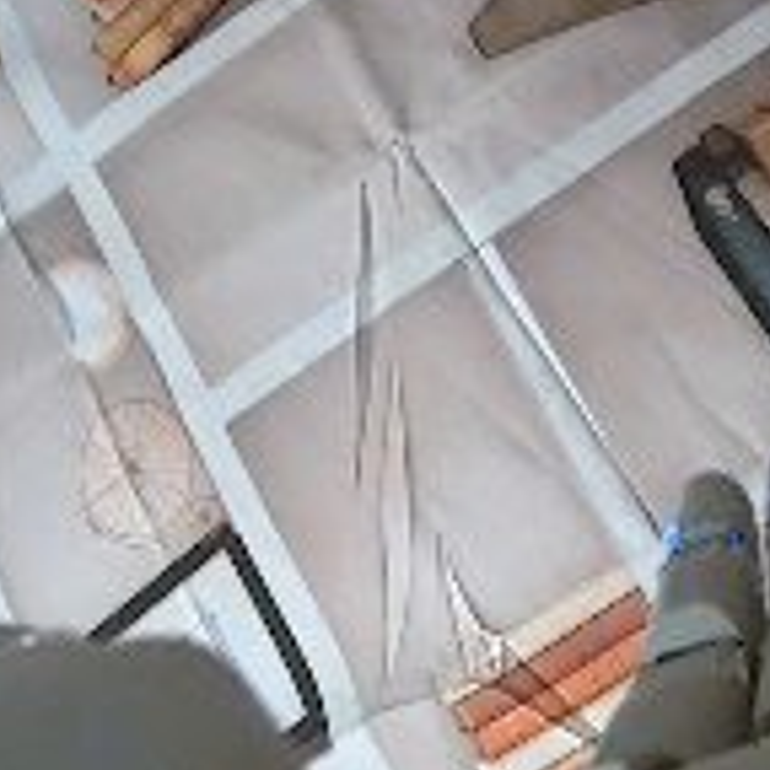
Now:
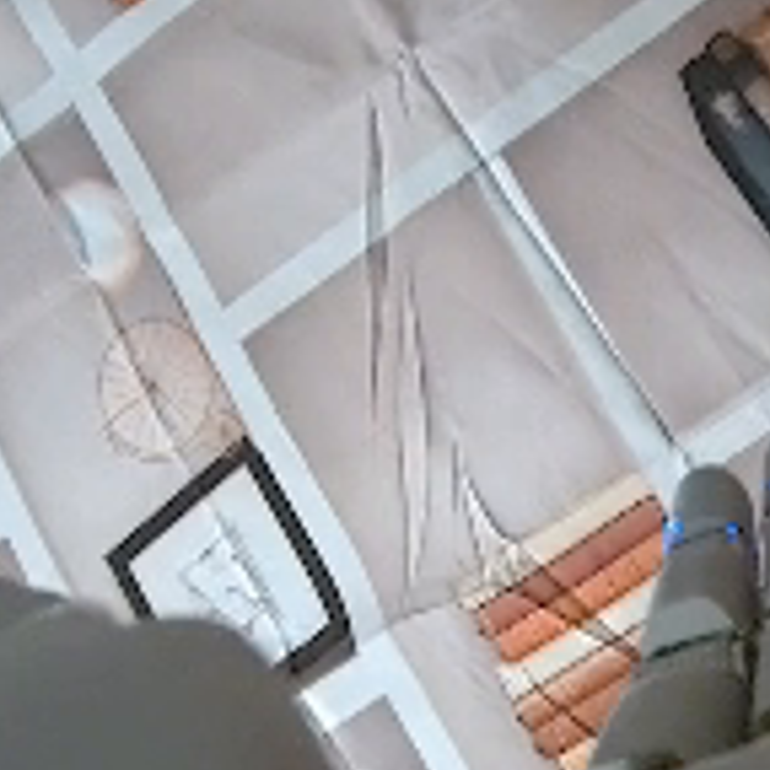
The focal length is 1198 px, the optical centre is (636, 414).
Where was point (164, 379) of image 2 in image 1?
[145, 461]
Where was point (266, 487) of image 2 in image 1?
[245, 573]
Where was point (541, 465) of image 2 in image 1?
[526, 557]
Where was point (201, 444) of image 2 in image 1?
[181, 528]
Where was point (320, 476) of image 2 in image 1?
[300, 563]
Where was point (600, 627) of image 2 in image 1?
[582, 724]
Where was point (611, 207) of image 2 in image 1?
[602, 296]
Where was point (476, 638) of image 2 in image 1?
[455, 734]
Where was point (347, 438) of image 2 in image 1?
[328, 526]
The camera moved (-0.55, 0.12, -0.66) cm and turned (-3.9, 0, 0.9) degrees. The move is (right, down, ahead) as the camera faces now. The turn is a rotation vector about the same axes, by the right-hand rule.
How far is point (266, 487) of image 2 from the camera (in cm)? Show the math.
In image 1: (245, 573)
Lens distortion: small, but non-square pixels can throw off triangulation
Depth ≈ 57.4 cm
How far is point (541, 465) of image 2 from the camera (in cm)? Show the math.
In image 1: (526, 557)
Lens distortion: small, but non-square pixels can throw off triangulation
Depth ≈ 54.5 cm
